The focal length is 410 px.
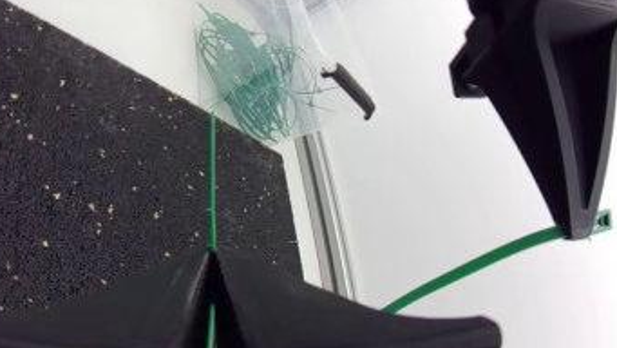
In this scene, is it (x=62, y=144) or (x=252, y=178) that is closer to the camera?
(x=62, y=144)

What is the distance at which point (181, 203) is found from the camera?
1.251 feet

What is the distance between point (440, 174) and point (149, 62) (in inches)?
17.61

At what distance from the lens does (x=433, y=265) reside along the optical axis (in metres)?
0.585

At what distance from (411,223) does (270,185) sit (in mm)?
231

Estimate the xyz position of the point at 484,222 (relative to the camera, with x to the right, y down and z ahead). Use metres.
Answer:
(0.260, 0.071, 0.563)

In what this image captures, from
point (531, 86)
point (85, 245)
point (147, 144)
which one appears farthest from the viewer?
point (147, 144)

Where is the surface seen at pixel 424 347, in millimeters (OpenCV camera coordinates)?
(14, 19, 43)

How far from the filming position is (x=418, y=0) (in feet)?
2.353

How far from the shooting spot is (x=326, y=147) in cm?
72.8

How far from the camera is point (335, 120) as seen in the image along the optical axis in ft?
1.802

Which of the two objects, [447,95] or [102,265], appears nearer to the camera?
[102,265]

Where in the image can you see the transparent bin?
(277, 24)

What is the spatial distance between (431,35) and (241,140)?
404mm

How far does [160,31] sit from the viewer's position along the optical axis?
47.8 cm

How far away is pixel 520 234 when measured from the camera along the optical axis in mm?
528

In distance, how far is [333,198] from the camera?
2.217ft

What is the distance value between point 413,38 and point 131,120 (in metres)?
0.537
